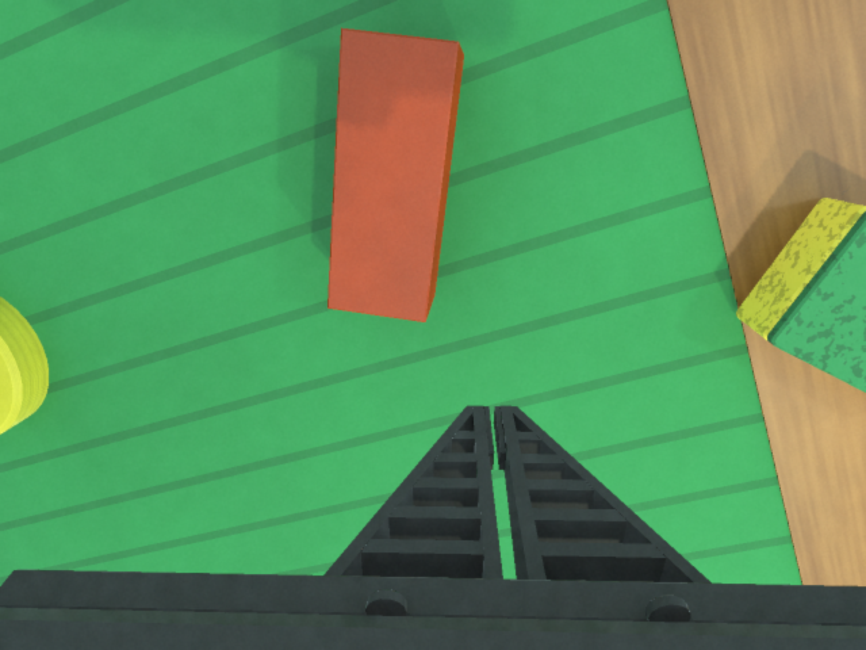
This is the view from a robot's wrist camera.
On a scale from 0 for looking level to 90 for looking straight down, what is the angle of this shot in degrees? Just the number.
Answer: 69
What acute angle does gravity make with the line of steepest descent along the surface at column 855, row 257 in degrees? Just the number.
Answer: 90
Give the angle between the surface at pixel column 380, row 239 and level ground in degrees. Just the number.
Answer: 0
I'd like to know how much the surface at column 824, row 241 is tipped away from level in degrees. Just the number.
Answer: 89
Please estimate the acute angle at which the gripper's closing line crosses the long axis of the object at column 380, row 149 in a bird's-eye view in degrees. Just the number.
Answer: 83
